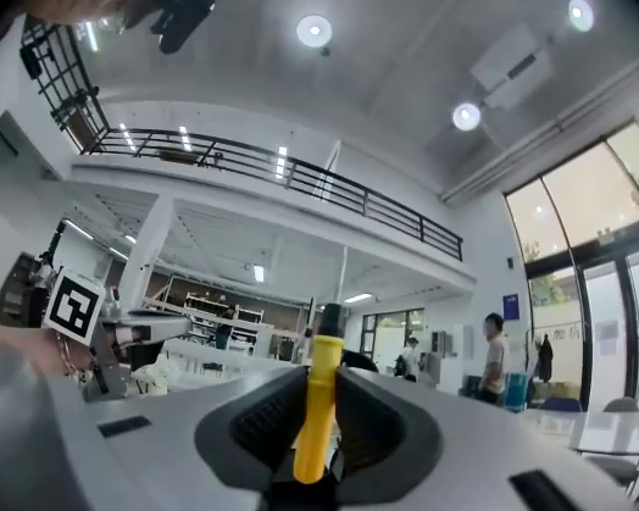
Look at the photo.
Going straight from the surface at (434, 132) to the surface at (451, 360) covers 512.0 centimetres.
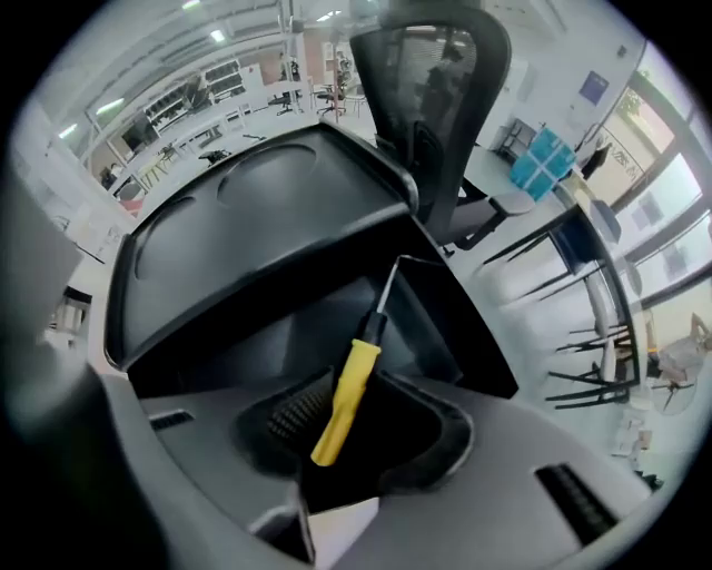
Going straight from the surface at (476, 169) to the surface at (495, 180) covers 30.4 centimetres.
